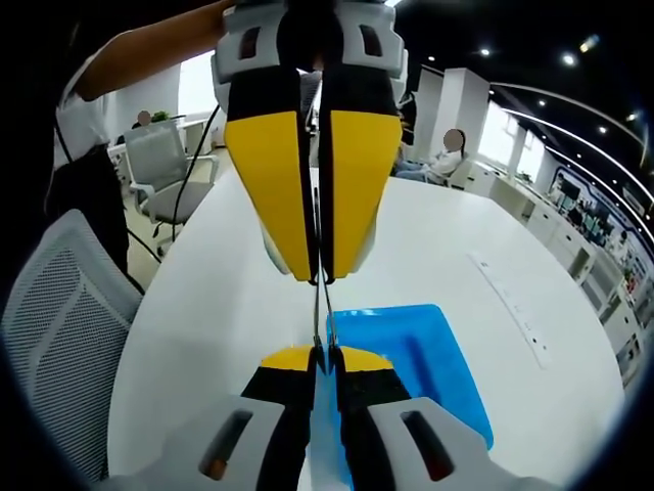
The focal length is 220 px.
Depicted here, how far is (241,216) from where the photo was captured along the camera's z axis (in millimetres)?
394

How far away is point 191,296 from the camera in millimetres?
230

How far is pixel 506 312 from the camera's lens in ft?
0.89

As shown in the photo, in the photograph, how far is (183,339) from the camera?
18.2cm

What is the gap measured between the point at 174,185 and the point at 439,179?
230.8 cm

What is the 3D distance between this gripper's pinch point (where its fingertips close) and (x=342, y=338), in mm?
84

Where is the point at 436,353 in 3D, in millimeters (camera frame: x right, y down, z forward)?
(110, 107, 184)

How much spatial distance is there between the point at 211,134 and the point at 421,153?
434.8 cm

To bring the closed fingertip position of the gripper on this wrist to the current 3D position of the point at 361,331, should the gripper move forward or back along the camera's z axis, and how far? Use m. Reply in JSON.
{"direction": "forward", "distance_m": 0.078}

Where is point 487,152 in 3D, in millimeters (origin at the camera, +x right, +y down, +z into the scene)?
(3420, -2086, 3400)

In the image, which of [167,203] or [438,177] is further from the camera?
[438,177]

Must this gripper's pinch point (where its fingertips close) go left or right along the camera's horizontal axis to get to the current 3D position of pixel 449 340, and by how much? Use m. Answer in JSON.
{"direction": "right", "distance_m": 0.112}

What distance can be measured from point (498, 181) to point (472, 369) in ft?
9.90

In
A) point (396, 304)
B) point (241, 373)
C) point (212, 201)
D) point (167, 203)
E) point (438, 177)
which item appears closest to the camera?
point (241, 373)

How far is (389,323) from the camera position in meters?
0.20

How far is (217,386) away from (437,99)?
16.279ft

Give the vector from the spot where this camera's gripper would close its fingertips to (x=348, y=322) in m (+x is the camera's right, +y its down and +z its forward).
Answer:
(0.014, 0.005, 0.064)

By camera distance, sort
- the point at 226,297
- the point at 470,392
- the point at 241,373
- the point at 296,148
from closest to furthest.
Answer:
the point at 296,148
the point at 470,392
the point at 241,373
the point at 226,297

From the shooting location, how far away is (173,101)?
2765 millimetres

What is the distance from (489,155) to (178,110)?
6744mm

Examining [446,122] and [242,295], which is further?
[446,122]

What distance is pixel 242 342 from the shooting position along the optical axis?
7.82 inches

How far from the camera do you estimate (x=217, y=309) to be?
0.23 metres

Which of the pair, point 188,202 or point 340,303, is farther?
point 188,202

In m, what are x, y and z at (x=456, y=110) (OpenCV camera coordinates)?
(2.346, -2.565, 2.887)

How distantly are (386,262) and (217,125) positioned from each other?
465.7 centimetres

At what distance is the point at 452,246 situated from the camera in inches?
16.28
